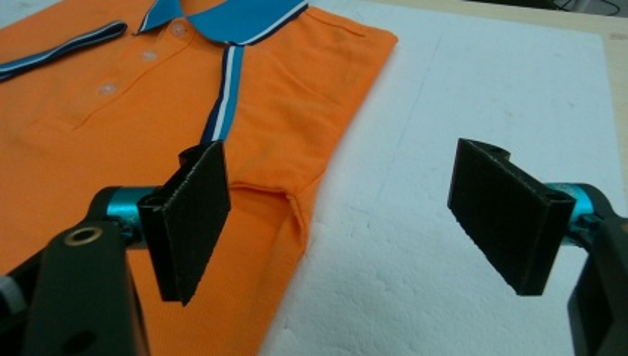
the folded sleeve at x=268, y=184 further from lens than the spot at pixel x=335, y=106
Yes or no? No
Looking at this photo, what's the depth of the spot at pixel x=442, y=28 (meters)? Roughly 0.295 m from the viewpoint.
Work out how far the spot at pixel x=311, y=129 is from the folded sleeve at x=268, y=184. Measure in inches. Roughly 2.0 in.
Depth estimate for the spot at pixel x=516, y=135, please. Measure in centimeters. Depth: 20.5 cm.
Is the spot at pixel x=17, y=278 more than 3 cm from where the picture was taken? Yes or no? Yes
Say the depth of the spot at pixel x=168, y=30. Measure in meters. About 0.303 m.
